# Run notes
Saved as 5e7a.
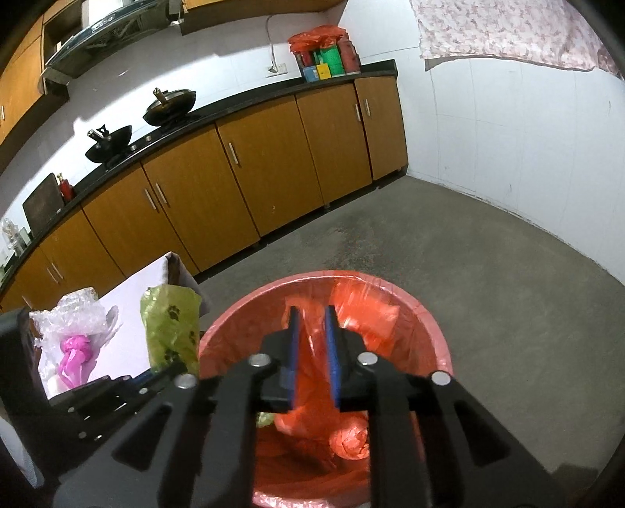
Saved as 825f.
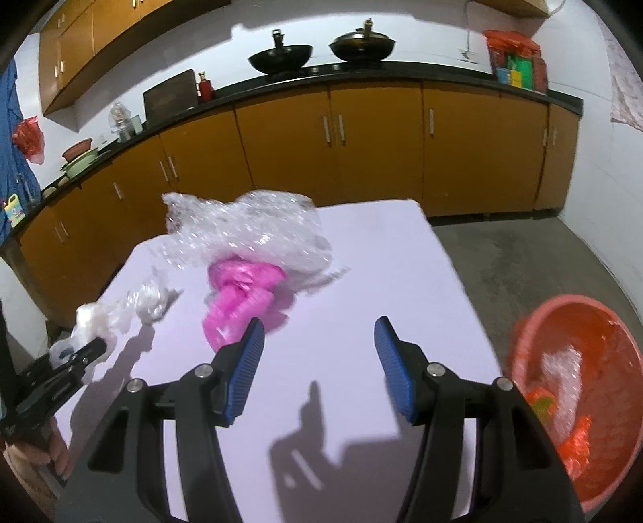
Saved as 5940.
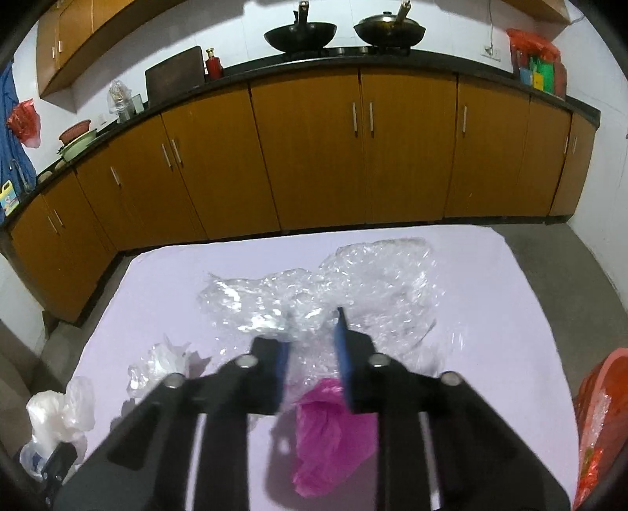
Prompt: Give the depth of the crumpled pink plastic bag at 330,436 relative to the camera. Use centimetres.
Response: It's about 10.8 cm away.

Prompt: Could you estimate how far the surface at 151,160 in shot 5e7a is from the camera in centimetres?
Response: Its depth is about 82.5 cm.

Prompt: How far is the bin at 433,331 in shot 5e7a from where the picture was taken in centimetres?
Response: Somewhere near 20.3 cm.

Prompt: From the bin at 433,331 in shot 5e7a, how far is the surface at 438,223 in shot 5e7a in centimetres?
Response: Estimated: 107.5 cm.

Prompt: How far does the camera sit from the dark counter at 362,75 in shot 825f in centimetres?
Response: 72.3 cm from the camera.

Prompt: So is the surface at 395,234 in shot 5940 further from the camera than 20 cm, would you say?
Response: Yes.

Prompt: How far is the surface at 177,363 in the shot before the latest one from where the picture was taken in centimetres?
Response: Estimated at 21.6 cm.

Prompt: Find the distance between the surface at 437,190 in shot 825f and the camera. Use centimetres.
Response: Its depth is about 103.4 cm.

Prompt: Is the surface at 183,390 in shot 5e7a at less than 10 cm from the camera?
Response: Yes.

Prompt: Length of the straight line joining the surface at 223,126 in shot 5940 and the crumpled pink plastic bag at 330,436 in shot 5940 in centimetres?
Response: Looks like 94.5 cm.

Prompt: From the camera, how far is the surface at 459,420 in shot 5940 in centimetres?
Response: I'd say 4.7 cm.

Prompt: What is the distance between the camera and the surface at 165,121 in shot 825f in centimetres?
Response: Maybe 79.1 cm.

